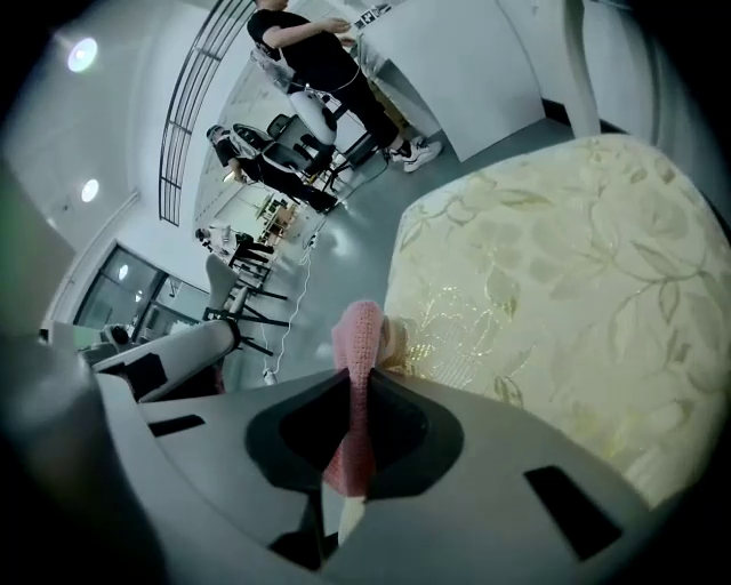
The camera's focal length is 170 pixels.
Prompt: How far from the camera would you say the surface at (344, 168) is (metres)? Answer in a sentence.
Response: I'd say 2.10m.

Prompt: How far from the camera would you say the surface at (270, 280) is (metres)? Answer in a sentence.
Response: I'd say 2.58m.

Prompt: How far from the camera would you say the surface at (244, 144) is (metres)? Answer in a sentence.
Response: I'd say 1.20m.

